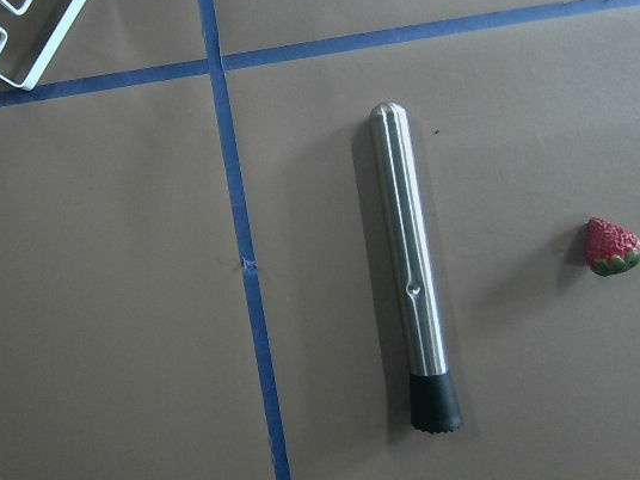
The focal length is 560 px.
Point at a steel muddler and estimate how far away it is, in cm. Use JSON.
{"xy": [413, 278], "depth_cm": 34.8}
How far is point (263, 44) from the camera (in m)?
0.362
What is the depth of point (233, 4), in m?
0.362
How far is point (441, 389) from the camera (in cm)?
34.5
